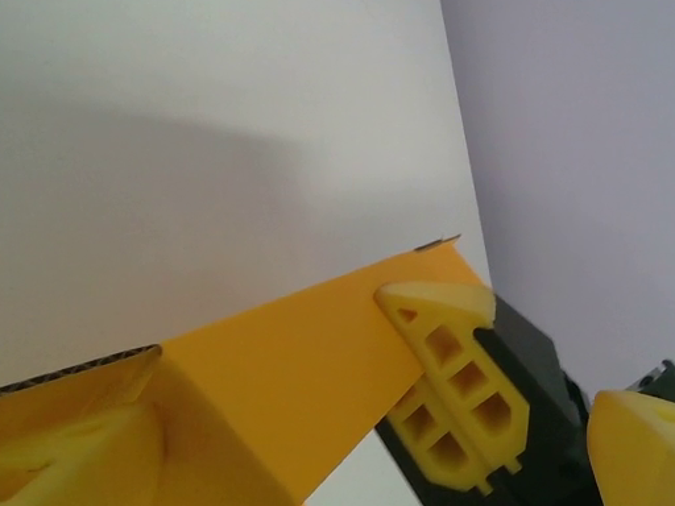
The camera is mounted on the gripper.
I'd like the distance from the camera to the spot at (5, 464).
75 millimetres
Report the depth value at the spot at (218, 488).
94 millimetres
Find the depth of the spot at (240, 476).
93 millimetres
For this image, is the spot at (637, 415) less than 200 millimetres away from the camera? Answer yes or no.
yes
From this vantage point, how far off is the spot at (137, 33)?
250 millimetres
